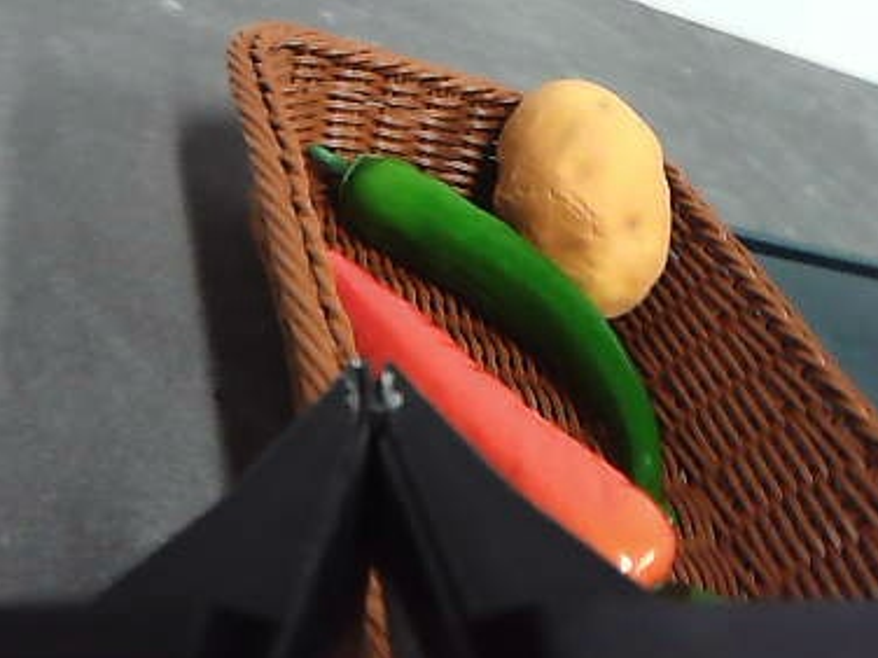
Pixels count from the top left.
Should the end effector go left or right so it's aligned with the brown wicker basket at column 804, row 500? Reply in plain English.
To line up with the brown wicker basket at column 804, row 500, the gripper must shift right.
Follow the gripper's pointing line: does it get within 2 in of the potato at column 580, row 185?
No
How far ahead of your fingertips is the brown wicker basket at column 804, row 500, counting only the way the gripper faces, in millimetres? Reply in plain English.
The axial distance from the jaws to the brown wicker basket at column 804, row 500 is 151 mm.
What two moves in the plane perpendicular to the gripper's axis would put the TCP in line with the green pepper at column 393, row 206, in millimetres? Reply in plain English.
In the tool frame, pointing the fingers straight at the green pepper at column 393, row 206 calls for a shift of 7 mm to the right and 60 mm down.
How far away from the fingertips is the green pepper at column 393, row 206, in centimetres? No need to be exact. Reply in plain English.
From the end effector fingertips to the green pepper at column 393, row 206 it is 23 cm.
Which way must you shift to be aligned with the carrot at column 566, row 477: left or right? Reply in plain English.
Aligning the TCP with the carrot at column 566, row 477 requires a shift to the right.
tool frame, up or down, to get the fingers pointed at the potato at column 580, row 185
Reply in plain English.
In gripper coordinates, the vertical direction toward the potato at column 580, row 185 is down.
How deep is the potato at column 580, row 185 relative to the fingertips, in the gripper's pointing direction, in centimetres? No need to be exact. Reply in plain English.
The potato at column 580, row 185 lies ahead of the gripper tips, along the gripper axis, by 23 cm.
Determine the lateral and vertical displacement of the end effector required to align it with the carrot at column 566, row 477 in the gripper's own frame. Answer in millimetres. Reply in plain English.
Aligning the claw with the carrot at column 566, row 477 in the gripper frame takes 48 mm to the right and 87 mm down.
